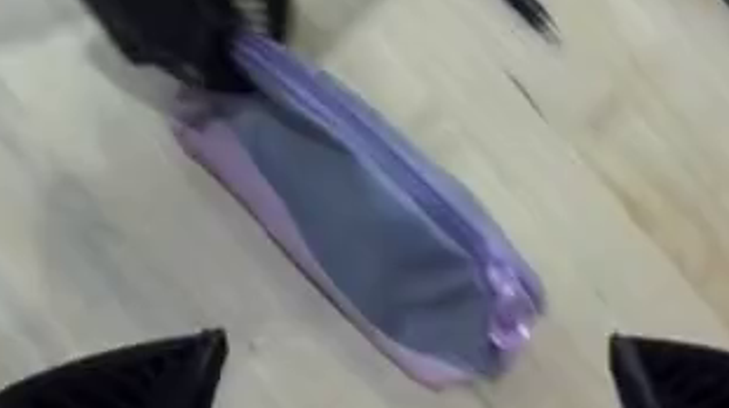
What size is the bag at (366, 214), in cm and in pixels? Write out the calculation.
True size ≈ 17.9 cm
Edge pixels: (243, 96), (512, 355)
Size in pixels = sqrt((512 - 243)^2 + (355 - 96)^2) = 373 px
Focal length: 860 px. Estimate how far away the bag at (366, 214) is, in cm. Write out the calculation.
Depth = focal length * true size / size in pixels = 860 * 17.9 / 373 = 41.3 cm
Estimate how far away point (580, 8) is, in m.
0.511
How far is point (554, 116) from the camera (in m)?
0.497
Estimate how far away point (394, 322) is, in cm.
42.2
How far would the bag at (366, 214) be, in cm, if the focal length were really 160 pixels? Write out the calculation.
Depth = focal length * true size / size in pixels = 160 * 17.9 / 373 = 7.7 cm
